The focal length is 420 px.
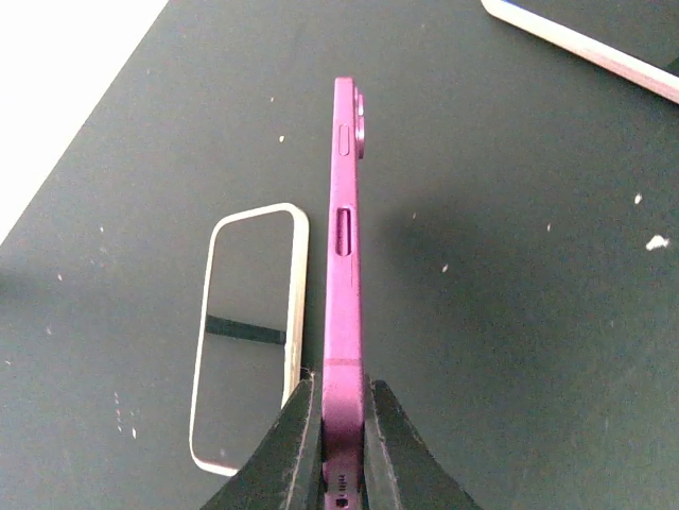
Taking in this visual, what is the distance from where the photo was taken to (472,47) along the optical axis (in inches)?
8.23

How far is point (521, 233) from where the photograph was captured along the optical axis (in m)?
0.175

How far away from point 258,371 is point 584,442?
0.155 metres

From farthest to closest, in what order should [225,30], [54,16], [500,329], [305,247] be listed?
[54,16] > [225,30] > [305,247] > [500,329]

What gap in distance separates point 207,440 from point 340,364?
0.634 feet

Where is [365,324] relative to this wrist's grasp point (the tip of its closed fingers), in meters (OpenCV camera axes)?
(0.012, 0.000, 0.113)

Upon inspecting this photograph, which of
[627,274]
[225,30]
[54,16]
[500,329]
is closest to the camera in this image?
[627,274]

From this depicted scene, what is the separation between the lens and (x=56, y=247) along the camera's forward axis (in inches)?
18.15

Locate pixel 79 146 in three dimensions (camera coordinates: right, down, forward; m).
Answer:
(-0.313, -0.134, 0.492)

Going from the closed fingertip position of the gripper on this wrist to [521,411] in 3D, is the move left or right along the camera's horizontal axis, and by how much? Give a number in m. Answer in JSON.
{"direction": "right", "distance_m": 0.069}

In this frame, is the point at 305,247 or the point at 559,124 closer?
the point at 559,124

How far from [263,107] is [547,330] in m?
0.237

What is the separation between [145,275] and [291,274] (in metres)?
0.171

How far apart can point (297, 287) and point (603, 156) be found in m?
0.153

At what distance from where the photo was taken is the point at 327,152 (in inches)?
9.91

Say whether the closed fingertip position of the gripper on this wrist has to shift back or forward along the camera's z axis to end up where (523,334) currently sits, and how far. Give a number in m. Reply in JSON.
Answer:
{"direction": "forward", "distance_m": 0.070}

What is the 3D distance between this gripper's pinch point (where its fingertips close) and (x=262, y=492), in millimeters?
42

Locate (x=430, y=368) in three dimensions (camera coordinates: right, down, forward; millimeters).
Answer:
(40, 49, 185)

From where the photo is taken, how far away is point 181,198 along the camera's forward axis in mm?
333

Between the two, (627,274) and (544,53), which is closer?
(627,274)

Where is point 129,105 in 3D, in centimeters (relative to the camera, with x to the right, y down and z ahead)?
(-22.2, -16.0, 43.4)

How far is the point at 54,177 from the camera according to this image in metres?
0.515

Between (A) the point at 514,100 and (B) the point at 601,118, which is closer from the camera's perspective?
(B) the point at 601,118

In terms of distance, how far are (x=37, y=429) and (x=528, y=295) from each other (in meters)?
0.449

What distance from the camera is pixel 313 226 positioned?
0.245 metres

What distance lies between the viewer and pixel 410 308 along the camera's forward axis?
0.197m

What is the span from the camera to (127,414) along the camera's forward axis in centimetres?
31.1
